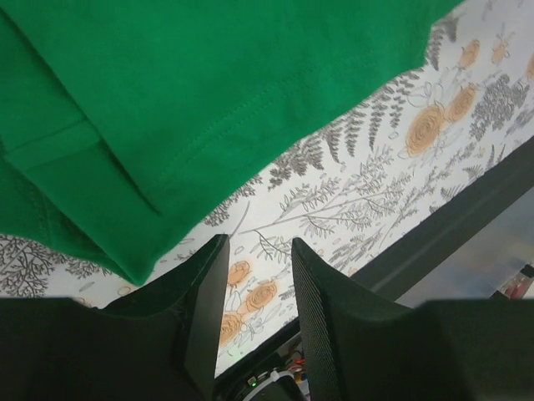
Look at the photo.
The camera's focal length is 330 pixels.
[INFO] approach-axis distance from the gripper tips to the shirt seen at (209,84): 3.7 cm
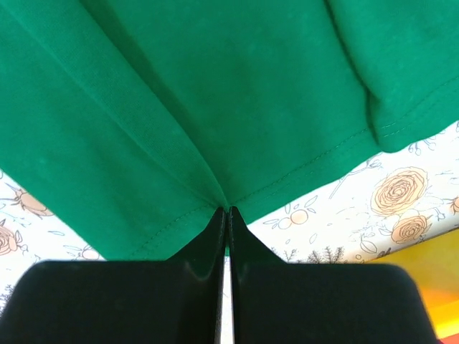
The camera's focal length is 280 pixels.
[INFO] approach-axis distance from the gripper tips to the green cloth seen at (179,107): 2.5 cm
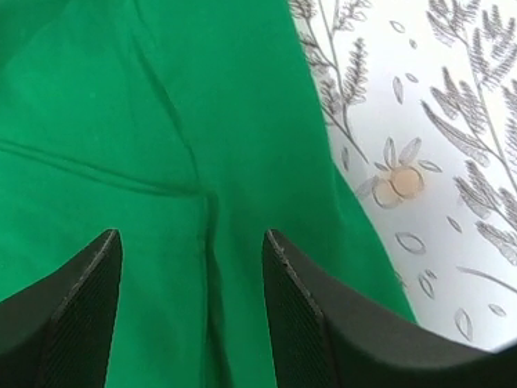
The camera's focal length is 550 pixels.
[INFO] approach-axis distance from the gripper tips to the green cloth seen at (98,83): 10.0 cm
